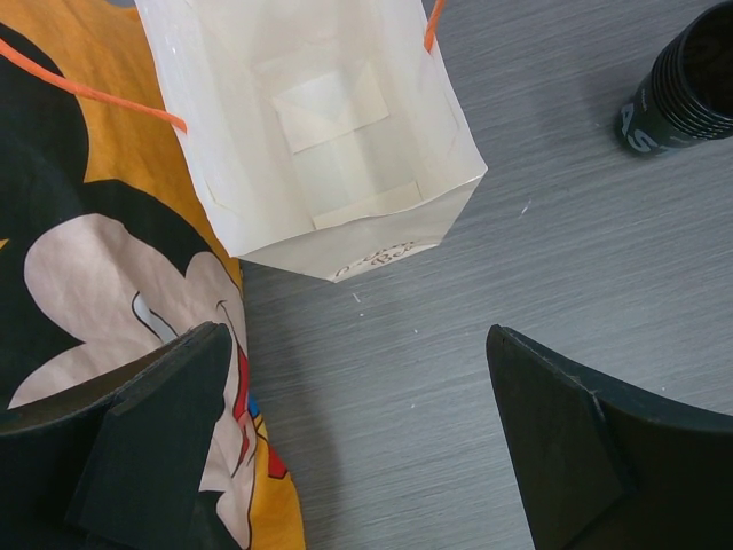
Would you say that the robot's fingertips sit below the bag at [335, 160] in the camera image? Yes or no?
yes
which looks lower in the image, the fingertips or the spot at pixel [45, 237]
the fingertips
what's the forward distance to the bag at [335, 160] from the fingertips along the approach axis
0.305 m
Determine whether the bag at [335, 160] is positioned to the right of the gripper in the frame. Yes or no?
no
